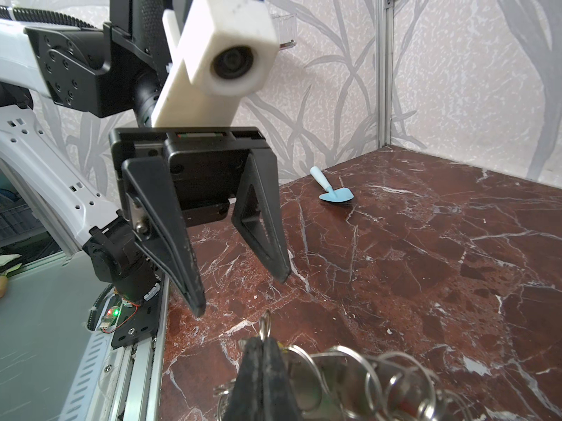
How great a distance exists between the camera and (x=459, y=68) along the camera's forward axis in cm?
58.8

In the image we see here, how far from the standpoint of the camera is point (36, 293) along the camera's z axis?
498 mm

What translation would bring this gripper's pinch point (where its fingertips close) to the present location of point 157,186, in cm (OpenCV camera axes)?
(-5.5, -6.3, 2.6)

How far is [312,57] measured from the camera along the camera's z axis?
688mm

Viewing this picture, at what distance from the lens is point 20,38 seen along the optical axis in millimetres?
179

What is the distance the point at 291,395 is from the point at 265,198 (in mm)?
101

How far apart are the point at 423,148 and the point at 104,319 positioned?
2.879 feet

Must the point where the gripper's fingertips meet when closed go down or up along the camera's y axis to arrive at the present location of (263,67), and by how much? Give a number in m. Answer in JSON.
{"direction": "up", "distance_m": 0.112}

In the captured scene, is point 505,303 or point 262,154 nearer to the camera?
point 262,154

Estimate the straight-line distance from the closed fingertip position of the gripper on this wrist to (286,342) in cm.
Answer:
24.5

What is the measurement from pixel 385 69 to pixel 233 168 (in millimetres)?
776

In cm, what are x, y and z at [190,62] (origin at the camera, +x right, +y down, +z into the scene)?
(-3.8, -5.8, 9.6)

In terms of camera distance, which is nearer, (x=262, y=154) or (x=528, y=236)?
(x=262, y=154)

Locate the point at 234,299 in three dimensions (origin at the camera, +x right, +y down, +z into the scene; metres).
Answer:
(-0.078, 0.138, 0.386)

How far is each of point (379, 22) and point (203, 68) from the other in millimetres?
809

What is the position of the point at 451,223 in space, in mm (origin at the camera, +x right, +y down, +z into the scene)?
(292, 22, 441)

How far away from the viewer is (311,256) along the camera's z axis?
0.437 m

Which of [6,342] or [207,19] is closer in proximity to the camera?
[207,19]

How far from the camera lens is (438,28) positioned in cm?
60.0

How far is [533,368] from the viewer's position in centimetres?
25.1

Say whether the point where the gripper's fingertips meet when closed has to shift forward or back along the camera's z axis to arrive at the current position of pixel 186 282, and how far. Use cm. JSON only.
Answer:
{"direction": "forward", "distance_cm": 2.0}

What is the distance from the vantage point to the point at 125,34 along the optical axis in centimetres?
17.0

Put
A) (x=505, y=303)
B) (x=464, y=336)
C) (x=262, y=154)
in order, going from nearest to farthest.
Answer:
(x=262, y=154)
(x=464, y=336)
(x=505, y=303)

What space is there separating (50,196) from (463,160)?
2.802 feet

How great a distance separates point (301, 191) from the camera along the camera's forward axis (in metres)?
0.659

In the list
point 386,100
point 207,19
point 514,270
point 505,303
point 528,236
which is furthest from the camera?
point 386,100

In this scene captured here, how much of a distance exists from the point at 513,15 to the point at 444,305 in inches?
20.59
